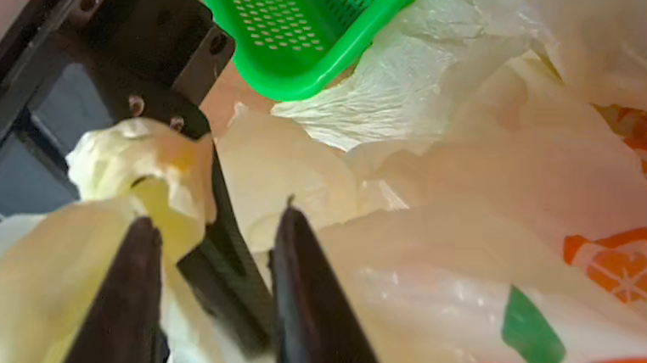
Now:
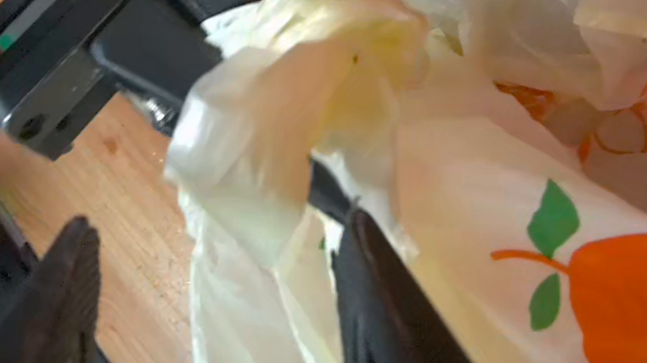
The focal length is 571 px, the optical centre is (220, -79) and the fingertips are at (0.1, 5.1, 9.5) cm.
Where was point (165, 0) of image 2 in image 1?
[34, 140]
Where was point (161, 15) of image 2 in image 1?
[31, 156]
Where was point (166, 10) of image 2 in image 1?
[34, 150]
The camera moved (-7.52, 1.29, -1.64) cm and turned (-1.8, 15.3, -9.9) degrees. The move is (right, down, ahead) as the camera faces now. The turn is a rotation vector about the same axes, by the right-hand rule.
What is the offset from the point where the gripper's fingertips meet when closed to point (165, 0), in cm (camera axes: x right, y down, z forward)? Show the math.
In image 1: (34, 140)
Lens distortion: small
Without the rotation = (34, 140) rotated by (1.8, -15.3, 9.9) degrees = (-192, 96)
Disparity in x = -192 - 165 = -357 px
Pixels from centre = -192 - 220 = -412 px
Depth = (focal length * move right - pixels from centre * move ahead) / disparity = (571 * (-7.52) - (-412) * (-1.64)) / (-357) = (-4293.92 - 675.68) / (-357) = -4969.6 / (-357) = 13.9 cm
Right of the camera = (x - centre x) * depth / focal length = (165 - 220) * 13.9 / 571 = -1.3 cm
Down from the camera = (y - centre y) * depth / focal length = (0 - (-79)) * 13.9 / 571 = 1.9 cm
From the fingertips = (right, down, depth) - fingertips = (-1.3, 1.9, 13.9) - (0.1, 5.1, 9.5) = (-1.4, -3.2, 4.4) cm
Between the fingers? no
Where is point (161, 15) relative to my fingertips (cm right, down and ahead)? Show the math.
In image 1: (31, 156)
Lens distortion: small
Without the rotation = (31, 156) rotated by (1.8, -15.3, 9.9) degrees = (-199, 114)
Disparity in x = -199 - 161 = -360 px
Pixels from centre = -199 - 220 = -419 px
Depth = (focal length * move right - pixels from centre * move ahead) / disparity = (571 * (-7.52) - (-419) * (-1.64)) / (-360) = (-4293.92 - 687.16) / (-360) = -4981.08 / (-360) = 13.8 cm
Right of the camera ≈ -1.4 cm
Down from the camera ≈ 2.1 cm
From the fingertips = (right, down, depth) - fingertips = (-1.4, 2.1, 13.8) - (0.1, 5.1, 9.5) = (-1.5, -3.0, 4.3) cm
Between the fingers? no
